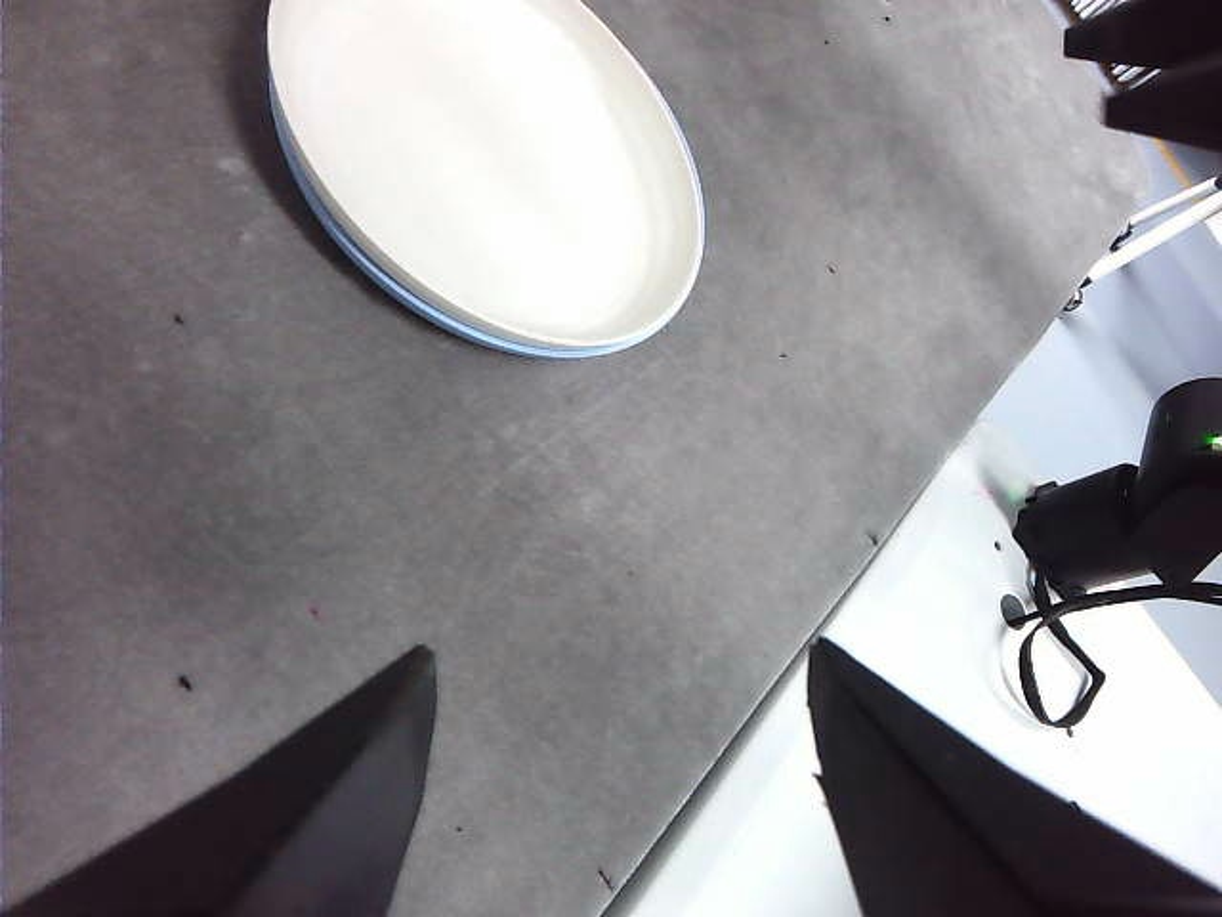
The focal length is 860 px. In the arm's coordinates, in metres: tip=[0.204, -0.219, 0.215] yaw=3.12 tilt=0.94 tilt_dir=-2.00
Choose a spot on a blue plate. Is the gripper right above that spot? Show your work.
Blue plate: pixel (363, 262)
Going straight down, the gripper lands at: (337, 802)
Error right in the image ~ -0.024 m, after correcting for the viewing angle (in raw pixels, the point is right of the landing spot)
Error up in the image ~ 0.186 m
Image right, in the arm's axes = (cos(yaw), sin(yaw)) = (cos(3.12), sin(3.12)) = (-1.000, 0.022)
Image up, in the arm's axes = (-sin(yaw), cos(yaw)) = (-0.022, -1.000)
Move = error right * image right + error up * image up = -0.024 * (-1.000, 0.022) + 0.186 * (-0.022, -1.000) = (0.020, -0.187) m
Target = tip + move = (0.204, -0.219) + (0.020, -0.187) = (0.224, -0.406) m
Length of the move = sqrt(0.020**2 + (-0.187)**2) = 0.188 m
Lined up (within 0.02 m)? 0.188 >= 0.02, so no
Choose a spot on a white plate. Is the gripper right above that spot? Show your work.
White plate: pixel (487, 163)
Going straight down, the gripper lands at: (337, 802)
Error right in the image ~ 0.023 m
Error up in the image ~ 0.267 m
Image right, in the arm's axes = (cos(yaw), sin(yaw)) = (cos(3.12), sin(3.12)) = (-1.000, 0.022)
Image up, in the arm's axes = (-sin(yaw), cos(yaw)) = (-0.022, -1.000)
Move = error right * image right + error up * image up = 0.023 * (-1.000, 0.022) + 0.267 * (-0.022, -1.000) = (-0.029, -0.266) m
Target = tip + move = (0.204, -0.219) + (-0.029, -0.266) = (0.175, -0.485) m
Length of the move = sqrt((-0.029)**2 + (-0.266)**2) = 0.268 m
Lined up (within 0.02 m)? 0.268 >= 0.02, so no
